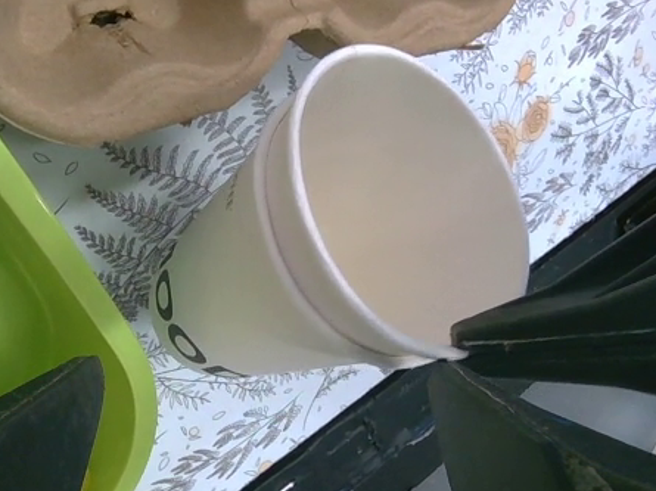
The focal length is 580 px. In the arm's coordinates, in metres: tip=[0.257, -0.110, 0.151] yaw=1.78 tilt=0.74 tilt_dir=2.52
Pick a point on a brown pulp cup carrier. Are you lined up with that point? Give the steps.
Brown pulp cup carrier: at (87, 43)
Going straight down, the gripper lands at: (96, 243)
Gap right in the picture ≈ -0.008 m
Gap up in the picture ≈ 0.079 m
Picture right, in the arm's axes = (cos(yaw), sin(yaw)) = (cos(1.78), sin(1.78)) = (-0.208, 0.978)
Picture up, in the arm's axes = (-sin(yaw), cos(yaw)) = (-0.978, -0.208)
Move = gap right · picture right + gap up · picture up = -0.008 · (-0.208, 0.978) + 0.079 · (-0.978, -0.208) = (-0.076, -0.024) m
Target = tip + move = (0.257, -0.110) + (-0.076, -0.024) = (0.181, -0.134) m
Length of the move = √((-0.076)² + (-0.024)²) = 0.080 m
Lined up (within 0.02 m)? 0.080 ≥ 0.02, so no
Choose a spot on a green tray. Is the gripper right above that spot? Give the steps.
Green tray: at (36, 308)
Going straight down, the gripper lands at: (96, 243)
Gap right in the picture ≈ -0.030 m
Gap up in the picture ≈ -0.018 m
Picture right, in the arm's axes = (cos(yaw), sin(yaw)) = (cos(1.78), sin(1.78)) = (-0.208, 0.978)
Picture up, in the arm's axes = (-sin(yaw), cos(yaw)) = (-0.978, -0.208)
Move = gap right · picture right + gap up · picture up = -0.030 · (-0.208, 0.978) + (-0.018) · (-0.978, -0.208) = (0.024, -0.026) m
Target = tip + move = (0.257, -0.110) + (0.024, -0.026) = (0.281, -0.136) m
Length of the move = √(0.024² + (-0.026)²) = 0.035 m
Lined up (within 0.02 m)? 0.035 ≥ 0.02, so no
